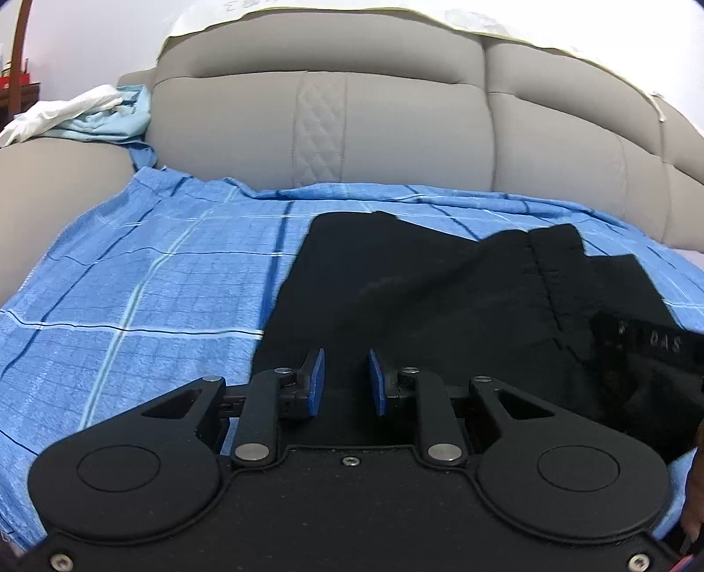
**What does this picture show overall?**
A black gripper faces a piece of dark clothing laid on a blue checked cloth, with a grey-beige padded backrest behind it.

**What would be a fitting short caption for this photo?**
Black garment before a robot gripper

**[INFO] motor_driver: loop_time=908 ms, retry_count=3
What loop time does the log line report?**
908 ms

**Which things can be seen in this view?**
Gripper, black garment, blue checked cloth, padded backrest, crumpled white and light blue cloths

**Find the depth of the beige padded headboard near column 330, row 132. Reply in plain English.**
The beige padded headboard near column 330, row 132 sits about 0.494 m away.

